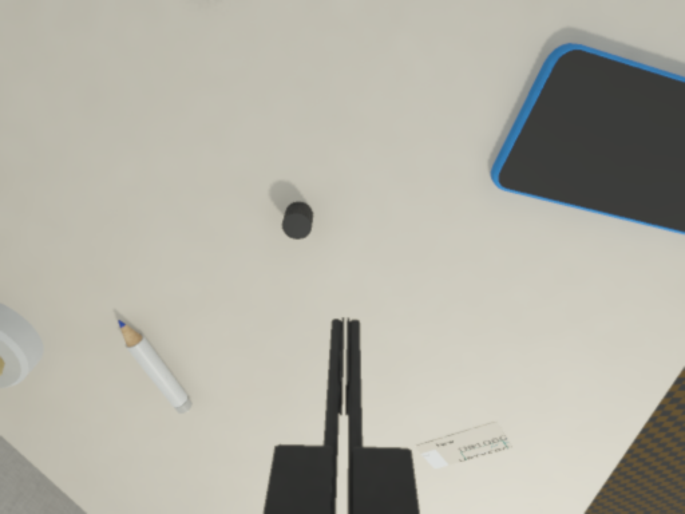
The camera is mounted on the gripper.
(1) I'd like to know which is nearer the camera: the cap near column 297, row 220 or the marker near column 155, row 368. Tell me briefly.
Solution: Looks like the cap.
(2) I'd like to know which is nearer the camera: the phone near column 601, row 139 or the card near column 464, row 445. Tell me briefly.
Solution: Looks like the phone.
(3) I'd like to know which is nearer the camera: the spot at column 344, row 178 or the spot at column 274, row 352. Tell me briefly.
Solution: Looks like the spot at column 344, row 178.
